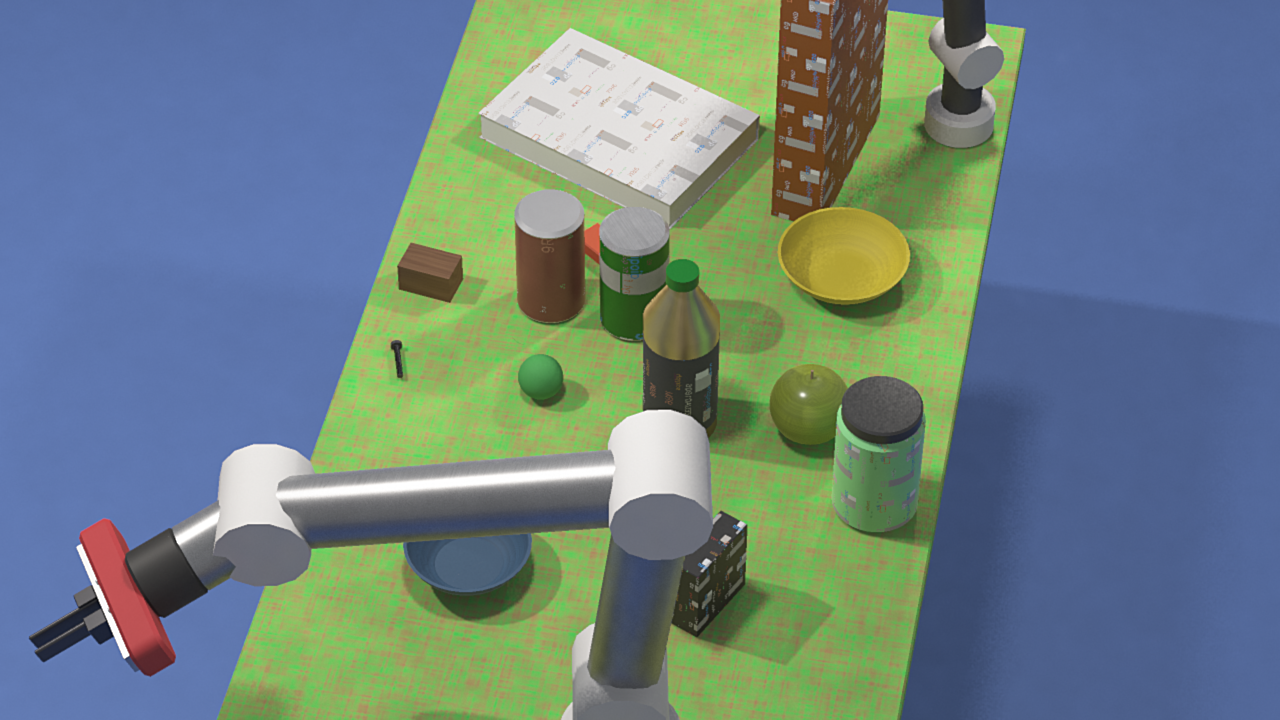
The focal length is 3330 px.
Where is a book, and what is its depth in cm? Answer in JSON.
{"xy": [619, 126], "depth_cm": 334.3}
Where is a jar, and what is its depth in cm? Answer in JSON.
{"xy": [878, 454], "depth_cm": 293.5}
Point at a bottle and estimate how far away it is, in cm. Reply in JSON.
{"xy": [682, 348], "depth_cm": 299.3}
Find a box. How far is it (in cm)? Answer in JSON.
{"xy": [711, 575], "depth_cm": 289.6}
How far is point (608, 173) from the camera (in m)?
3.296
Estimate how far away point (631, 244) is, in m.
3.101
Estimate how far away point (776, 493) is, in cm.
305.1
